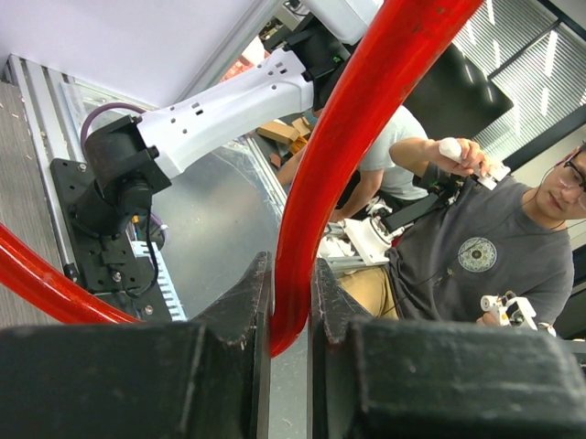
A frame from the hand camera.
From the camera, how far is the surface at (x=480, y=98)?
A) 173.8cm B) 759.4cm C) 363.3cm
C)

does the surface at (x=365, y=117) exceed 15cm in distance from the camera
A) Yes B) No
B)

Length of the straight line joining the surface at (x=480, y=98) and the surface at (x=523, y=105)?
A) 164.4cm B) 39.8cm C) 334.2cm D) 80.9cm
B)

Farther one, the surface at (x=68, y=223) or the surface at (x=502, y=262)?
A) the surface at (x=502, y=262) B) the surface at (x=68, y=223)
A)

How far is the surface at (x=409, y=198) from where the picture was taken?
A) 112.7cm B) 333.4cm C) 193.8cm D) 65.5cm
A)

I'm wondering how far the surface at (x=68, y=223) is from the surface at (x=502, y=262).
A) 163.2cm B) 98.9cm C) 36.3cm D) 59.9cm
B)

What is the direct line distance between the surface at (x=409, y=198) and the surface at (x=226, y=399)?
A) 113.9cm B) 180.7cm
A)

